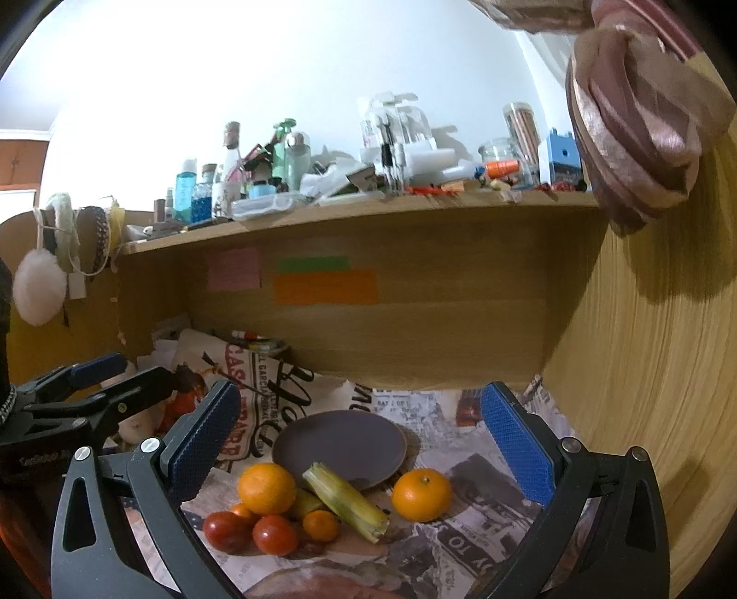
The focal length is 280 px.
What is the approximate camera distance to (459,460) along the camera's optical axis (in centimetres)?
33.9

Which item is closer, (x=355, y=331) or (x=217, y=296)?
(x=355, y=331)

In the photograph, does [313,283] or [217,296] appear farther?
[217,296]

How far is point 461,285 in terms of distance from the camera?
470 mm

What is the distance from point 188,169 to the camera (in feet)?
1.420

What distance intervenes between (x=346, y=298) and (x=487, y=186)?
331 millimetres

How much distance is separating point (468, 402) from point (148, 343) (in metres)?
0.659

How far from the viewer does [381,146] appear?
267 mm

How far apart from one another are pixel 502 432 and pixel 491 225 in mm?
430

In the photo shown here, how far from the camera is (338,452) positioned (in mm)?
383

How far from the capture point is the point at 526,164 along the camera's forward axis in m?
0.297

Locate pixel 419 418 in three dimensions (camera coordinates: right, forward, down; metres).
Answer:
(0.109, 0.480, 0.205)

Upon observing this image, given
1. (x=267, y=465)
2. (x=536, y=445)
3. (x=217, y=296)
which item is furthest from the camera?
(x=217, y=296)

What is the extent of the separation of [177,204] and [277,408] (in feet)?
1.397

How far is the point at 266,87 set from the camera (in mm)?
493

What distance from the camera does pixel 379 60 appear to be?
43.0cm

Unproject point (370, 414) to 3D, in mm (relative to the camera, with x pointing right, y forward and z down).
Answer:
(18, 456, 184)

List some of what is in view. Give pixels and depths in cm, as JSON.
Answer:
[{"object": "dark plate", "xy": [341, 445], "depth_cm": 40.0}, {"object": "small tangerine", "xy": [321, 525], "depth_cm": 22.0}, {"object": "newspaper-covered desk", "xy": [484, 466], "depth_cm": 31.8}, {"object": "wooden shelf", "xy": [368, 207], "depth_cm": 27.1}, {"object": "large orange", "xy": [267, 489], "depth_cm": 23.2}, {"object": "husked corn cob", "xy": [346, 500], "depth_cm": 24.4}]
